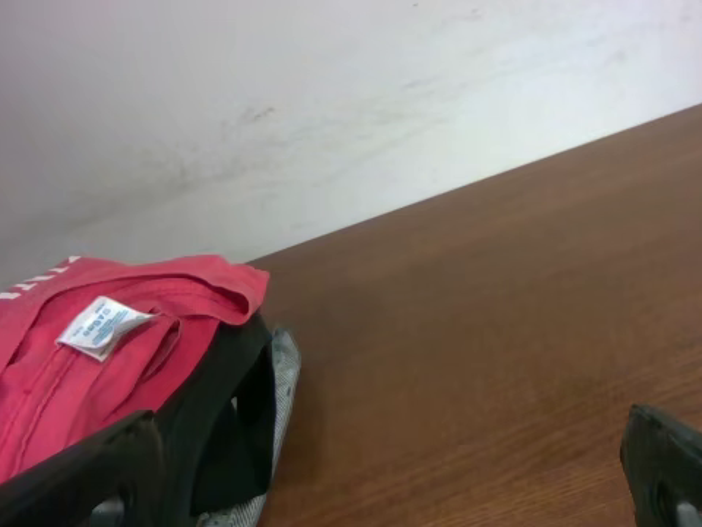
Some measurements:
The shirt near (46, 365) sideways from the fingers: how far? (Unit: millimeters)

left: 169

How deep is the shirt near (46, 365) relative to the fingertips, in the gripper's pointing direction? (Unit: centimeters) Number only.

11.1

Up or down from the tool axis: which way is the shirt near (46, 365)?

down

